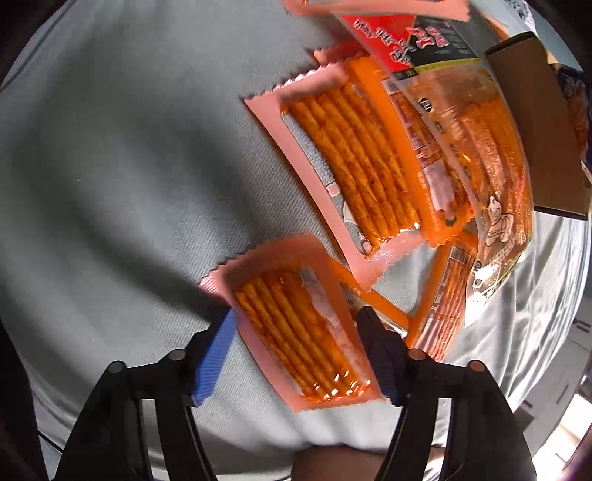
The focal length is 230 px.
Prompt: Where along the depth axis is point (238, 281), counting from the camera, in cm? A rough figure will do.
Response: 11 cm from the camera.

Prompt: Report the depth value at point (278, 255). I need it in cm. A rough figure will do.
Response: Its depth is about 10 cm.

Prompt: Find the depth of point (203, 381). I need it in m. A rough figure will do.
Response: That's 0.07 m.

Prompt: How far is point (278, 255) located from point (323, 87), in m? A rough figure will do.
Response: Close to 0.08 m.

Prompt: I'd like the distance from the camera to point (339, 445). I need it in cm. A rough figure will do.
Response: 16 cm.

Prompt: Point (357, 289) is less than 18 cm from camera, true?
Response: Yes.

